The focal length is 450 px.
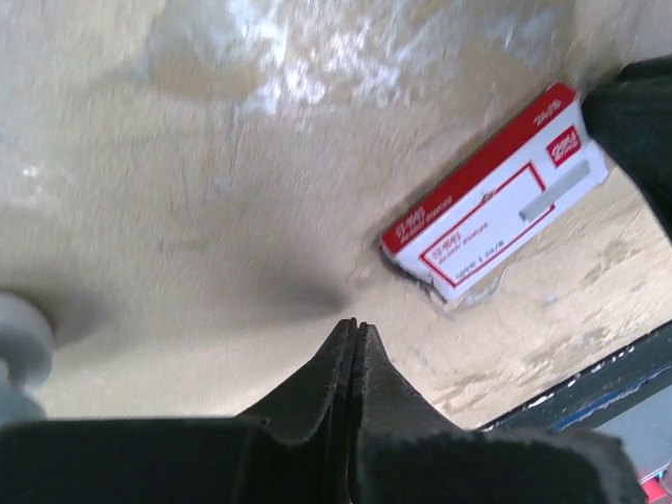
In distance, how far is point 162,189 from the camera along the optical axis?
0.108 meters

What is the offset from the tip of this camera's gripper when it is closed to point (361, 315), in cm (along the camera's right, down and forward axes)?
(0.2, -0.3, 1.5)

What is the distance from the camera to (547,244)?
6.82 inches

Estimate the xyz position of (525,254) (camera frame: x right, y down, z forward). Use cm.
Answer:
(7.6, 0.1, 17.4)

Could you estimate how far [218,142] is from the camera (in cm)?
10.5

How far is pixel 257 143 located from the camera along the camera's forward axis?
0.108 m

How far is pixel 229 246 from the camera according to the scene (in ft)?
0.409

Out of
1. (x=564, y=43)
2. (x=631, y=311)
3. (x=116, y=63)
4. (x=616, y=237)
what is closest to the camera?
(x=116, y=63)

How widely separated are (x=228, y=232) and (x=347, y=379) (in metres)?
0.051

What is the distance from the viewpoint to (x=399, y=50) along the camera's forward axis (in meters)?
0.103

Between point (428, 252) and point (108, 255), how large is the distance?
86mm

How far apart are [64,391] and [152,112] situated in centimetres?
9.2

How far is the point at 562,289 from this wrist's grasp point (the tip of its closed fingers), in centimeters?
11.2

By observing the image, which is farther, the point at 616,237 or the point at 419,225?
the point at 616,237

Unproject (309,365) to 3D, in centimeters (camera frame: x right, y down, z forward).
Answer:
(-0.6, 2.6, 10.3)

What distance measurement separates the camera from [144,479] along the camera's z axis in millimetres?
32

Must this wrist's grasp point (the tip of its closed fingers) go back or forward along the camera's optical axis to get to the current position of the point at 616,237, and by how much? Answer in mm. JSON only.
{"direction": "forward", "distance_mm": 40}

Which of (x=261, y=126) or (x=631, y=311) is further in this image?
(x=631, y=311)

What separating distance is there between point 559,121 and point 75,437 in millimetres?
128

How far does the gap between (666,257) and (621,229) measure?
0.059 m

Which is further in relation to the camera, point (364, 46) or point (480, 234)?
point (480, 234)

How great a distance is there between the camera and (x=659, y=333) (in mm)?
281

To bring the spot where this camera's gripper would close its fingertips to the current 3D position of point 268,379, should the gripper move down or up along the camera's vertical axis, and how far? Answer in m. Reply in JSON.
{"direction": "down", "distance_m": 0.021}

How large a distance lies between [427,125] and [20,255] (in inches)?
4.01

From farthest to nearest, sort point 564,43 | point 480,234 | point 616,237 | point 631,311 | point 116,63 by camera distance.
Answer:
point 631,311, point 616,237, point 480,234, point 564,43, point 116,63

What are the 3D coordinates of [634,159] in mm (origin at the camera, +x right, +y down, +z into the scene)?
(83, -26, 117)

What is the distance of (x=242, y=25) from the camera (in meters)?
0.091
